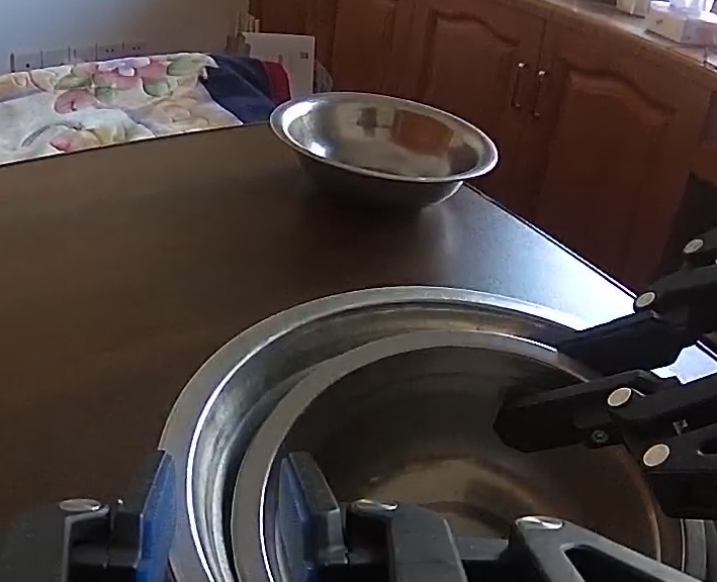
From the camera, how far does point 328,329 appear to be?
0.212 metres

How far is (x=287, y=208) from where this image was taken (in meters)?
0.425

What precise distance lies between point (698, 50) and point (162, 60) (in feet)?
3.377

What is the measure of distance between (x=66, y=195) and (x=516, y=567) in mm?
370

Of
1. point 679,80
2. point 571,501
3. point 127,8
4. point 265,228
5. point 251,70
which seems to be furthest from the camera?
point 127,8

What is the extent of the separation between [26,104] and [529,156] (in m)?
0.998

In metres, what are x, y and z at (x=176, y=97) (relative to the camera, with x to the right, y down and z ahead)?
(-0.319, -0.349, 1.297)

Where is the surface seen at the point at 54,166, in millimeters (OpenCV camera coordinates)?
(-183, -77, 429)

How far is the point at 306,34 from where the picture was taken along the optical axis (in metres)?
2.086

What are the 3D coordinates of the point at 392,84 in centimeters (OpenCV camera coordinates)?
(9.6, -51.7, 185.7)

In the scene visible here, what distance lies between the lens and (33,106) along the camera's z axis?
3.938 feet

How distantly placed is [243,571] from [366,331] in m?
0.092

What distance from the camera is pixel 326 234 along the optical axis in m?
0.407

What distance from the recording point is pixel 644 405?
18.3 centimetres

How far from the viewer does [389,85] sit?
73.47 inches

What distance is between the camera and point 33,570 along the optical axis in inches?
3.04

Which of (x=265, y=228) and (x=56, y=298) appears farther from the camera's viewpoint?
(x=265, y=228)

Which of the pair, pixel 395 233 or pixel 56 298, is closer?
pixel 56 298

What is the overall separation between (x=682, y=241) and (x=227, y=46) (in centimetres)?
143.7

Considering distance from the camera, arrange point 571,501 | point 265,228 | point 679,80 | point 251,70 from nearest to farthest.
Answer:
point 571,501 → point 265,228 → point 679,80 → point 251,70

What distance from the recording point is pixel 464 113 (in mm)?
1678

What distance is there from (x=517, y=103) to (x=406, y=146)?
3.736ft
